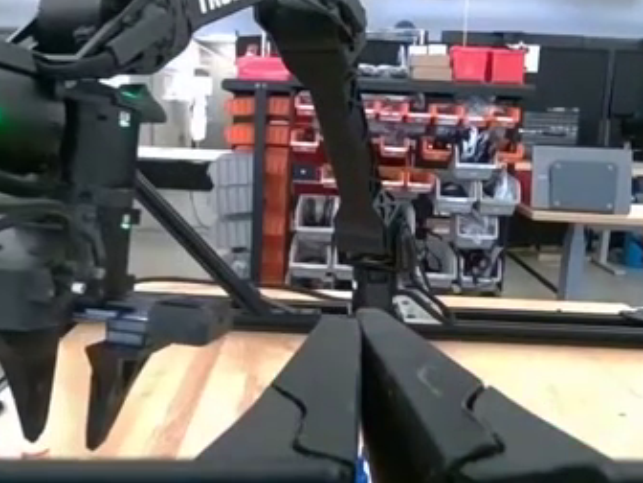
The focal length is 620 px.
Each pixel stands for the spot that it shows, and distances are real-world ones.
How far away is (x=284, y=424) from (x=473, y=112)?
232.3cm

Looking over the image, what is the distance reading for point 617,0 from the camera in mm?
4709

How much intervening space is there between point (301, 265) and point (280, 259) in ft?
0.756

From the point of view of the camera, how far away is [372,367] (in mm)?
87

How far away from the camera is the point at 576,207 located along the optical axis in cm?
229.1

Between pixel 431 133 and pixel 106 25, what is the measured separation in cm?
205.7

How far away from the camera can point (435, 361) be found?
0.273 ft

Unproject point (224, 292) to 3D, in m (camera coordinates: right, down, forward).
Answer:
(-0.128, 0.067, 0.816)

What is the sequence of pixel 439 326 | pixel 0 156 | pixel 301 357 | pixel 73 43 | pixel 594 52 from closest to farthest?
pixel 301 357 → pixel 0 156 → pixel 73 43 → pixel 439 326 → pixel 594 52

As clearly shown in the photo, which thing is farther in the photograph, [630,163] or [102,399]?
[630,163]

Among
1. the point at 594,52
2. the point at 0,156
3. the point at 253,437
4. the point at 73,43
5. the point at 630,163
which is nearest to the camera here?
the point at 253,437

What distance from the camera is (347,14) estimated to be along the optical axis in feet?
1.799

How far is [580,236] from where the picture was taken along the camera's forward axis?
251.7 centimetres

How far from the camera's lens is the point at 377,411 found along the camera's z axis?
0.284ft

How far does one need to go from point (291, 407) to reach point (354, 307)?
0.701 meters

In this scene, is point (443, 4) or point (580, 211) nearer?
point (580, 211)

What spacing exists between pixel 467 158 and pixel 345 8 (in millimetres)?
1803

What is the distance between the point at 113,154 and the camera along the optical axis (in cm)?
34.5

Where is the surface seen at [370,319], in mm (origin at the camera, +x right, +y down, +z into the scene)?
(8, 13, 103)

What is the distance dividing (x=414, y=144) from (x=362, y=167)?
68.44 inches

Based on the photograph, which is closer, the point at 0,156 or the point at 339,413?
the point at 339,413

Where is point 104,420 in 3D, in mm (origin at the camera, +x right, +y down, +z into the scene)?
(-127, 104, 358)

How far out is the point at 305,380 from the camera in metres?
0.077
